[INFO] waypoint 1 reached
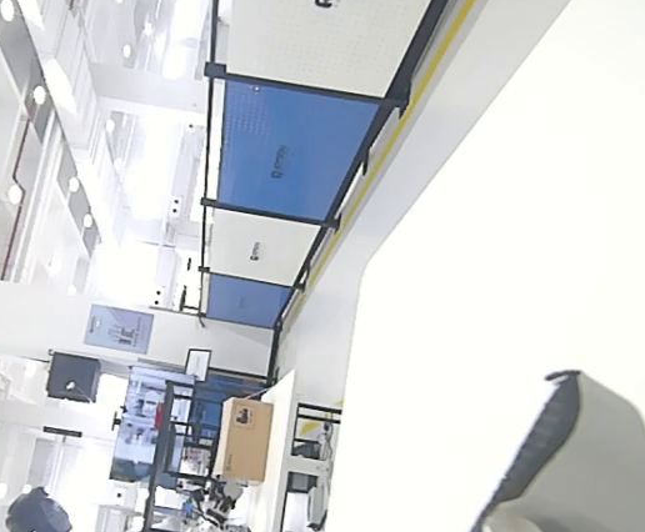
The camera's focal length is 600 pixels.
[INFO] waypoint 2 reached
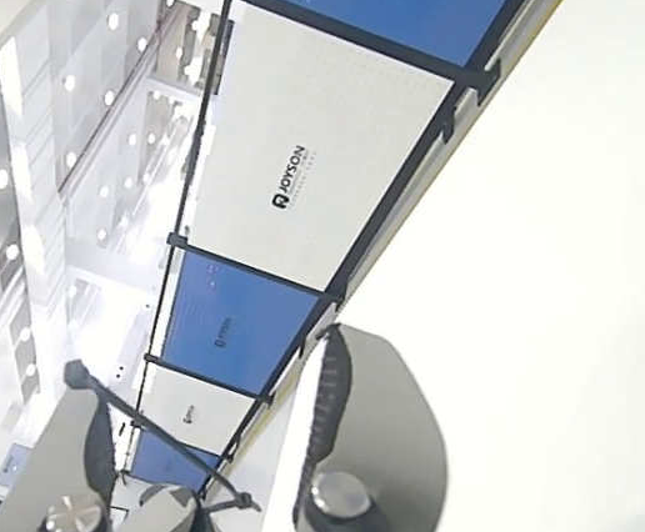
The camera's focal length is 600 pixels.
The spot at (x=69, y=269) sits 28 ft from the camera.
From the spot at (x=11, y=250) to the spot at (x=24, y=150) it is 5 ft.
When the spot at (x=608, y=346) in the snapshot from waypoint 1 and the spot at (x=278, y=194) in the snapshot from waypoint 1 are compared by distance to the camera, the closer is the spot at (x=608, y=346) in the snapshot from waypoint 1.
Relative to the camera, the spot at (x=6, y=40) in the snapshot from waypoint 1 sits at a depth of 18 ft.
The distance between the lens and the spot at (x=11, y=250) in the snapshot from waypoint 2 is 28 ft.
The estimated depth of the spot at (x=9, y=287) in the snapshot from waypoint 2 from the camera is 27 ft.
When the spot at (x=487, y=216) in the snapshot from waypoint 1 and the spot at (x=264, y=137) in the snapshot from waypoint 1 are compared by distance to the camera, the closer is the spot at (x=487, y=216) in the snapshot from waypoint 1.
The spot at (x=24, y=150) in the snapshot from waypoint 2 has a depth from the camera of 27 ft.
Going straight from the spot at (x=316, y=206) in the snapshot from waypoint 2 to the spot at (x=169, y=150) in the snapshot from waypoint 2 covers 23 ft.
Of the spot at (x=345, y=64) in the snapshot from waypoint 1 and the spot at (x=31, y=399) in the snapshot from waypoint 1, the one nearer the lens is the spot at (x=345, y=64) in the snapshot from waypoint 1.
